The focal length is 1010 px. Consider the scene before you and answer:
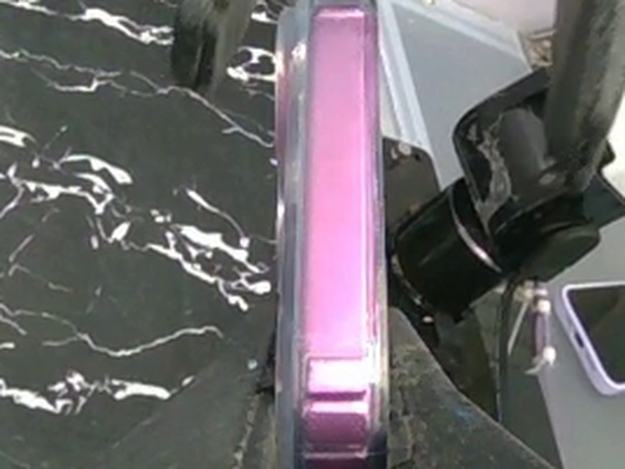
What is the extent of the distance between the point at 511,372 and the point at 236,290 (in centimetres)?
18.8

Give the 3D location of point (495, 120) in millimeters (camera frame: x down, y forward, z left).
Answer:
(-58, 503, -92)

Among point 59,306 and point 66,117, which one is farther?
point 66,117

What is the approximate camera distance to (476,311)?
0.609 meters

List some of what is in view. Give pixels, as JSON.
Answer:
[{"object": "clear case", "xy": [334, 166]}]

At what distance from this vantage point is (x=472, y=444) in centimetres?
9.0

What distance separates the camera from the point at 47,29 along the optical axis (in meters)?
0.523

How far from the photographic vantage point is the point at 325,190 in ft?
0.356

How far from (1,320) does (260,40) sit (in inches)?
10.88

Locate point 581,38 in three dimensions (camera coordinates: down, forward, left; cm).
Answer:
(-2.4, 12.4, -3.4)

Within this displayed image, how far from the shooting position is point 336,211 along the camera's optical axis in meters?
0.107

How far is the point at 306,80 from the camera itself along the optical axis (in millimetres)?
118

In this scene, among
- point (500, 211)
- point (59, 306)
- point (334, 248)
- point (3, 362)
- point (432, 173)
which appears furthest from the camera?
point (432, 173)

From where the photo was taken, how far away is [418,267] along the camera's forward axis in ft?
1.825

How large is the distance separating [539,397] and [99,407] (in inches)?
11.35

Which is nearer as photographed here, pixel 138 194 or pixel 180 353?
pixel 180 353

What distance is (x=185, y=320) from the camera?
47.6 centimetres
